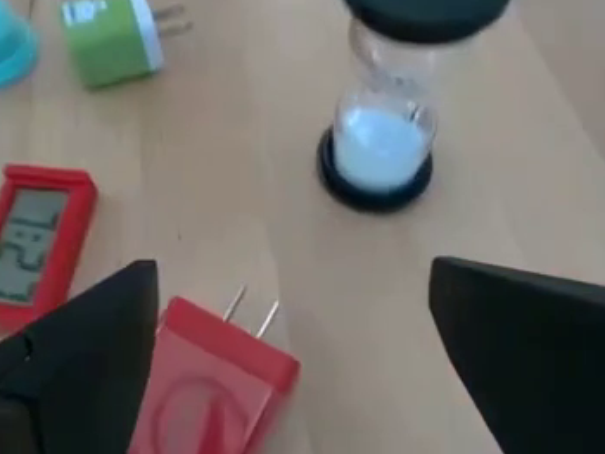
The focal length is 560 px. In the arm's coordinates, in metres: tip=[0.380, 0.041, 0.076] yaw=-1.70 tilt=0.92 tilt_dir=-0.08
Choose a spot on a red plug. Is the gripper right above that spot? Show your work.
Red plug: at (199, 397)
Where the gripper would land: (298, 373)
Offset right in the picture: about -0.028 m
Offset up in the picture: about -0.008 m
Picture right, in the arm's axes = (cos(yaw), sin(yaw)) = (cos(-1.70), sin(-1.70)) = (-0.129, -0.992)
Picture up, in the arm's axes = (-sin(yaw), cos(yaw)) = (0.992, -0.129)
Move = offset right * picture right + offset up * picture up = -0.028 * (-0.129, -0.992) + (-0.008) * (0.992, -0.129) = (-0.004, 0.029) m
New position = tip + move = (0.380, 0.041) + (-0.004, 0.029) = (0.376, 0.070) m
Length of the move = sqrt((-0.004)^2 + 0.029^2) = 0.029 m
Lined up (within 0.02 m)? 0.029 >= 0.02, so no
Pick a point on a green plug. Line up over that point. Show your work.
Green plug: at (109, 35)
Where the gripper would land: (298, 373)
Offset right in the picture: about -0.072 m
Offset up in the picture: about 0.137 m
Picture right, in the arm's axes = (cos(yaw), sin(yaw)) = (cos(-1.70), sin(-1.70)) = (-0.129, -0.992)
Picture up, in the arm's axes = (-sin(yaw), cos(yaw)) = (0.992, -0.129)
Move = offset right * picture right + offset up * picture up = -0.072 * (-0.129, -0.992) + 0.137 * (0.992, -0.129) = (0.145, 0.054) m
New position = tip + move = (0.380, 0.041) + (0.145, 0.054) = (0.525, 0.095) m
Length of the move = sqrt(0.145^2 + 0.054^2) = 0.155 m
Already lined up (within 0.02 m)? 0.155 >= 0.02, so no
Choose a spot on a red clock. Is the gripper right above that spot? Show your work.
Red clock: at (23, 247)
Where the gripper would land: (298, 373)
Offset right in the picture: about -0.098 m
Offset up in the picture: about 0.049 m
Picture right, in the arm's axes = (cos(yaw), sin(yaw)) = (cos(-1.70), sin(-1.70)) = (-0.129, -0.992)
Picture up, in the arm's axes = (-sin(yaw), cos(yaw)) = (0.992, -0.129)
Move = offset right * picture right + offset up * picture up = -0.098 * (-0.129, -0.992) + 0.049 * (0.992, -0.129) = (0.061, 0.091) m
New position = tip + move = (0.380, 0.041) + (0.061, 0.091) = (0.441, 0.132) m
Length of the move = sqrt(0.061^2 + 0.091^2) = 0.110 m
Lined up (within 0.02 m)? 0.110 >= 0.02, so no
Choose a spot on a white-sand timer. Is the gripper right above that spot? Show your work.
White-sand timer: at (407, 71)
Where the gripper would land: (298, 373)
Offset right in the picture: about 0.034 m
Offset up in the picture: about 0.072 m
Picture right, in the arm's axes = (cos(yaw), sin(yaw)) = (cos(-1.70), sin(-1.70)) = (-0.129, -0.992)
Picture up, in the arm's axes = (-sin(yaw), cos(yaw)) = (0.992, -0.129)
Move = offset right * picture right + offset up * picture up = 0.034 * (-0.129, -0.992) + 0.072 * (0.992, -0.129) = (0.067, -0.043) m
New position = tip + move = (0.380, 0.041) + (0.067, -0.043) = (0.447, -0.002) m
Length of the move = sqrt(0.067^2 + (-0.043)^2) = 0.080 m
Lined up (within 0.02 m)? 0.080 >= 0.02, so no
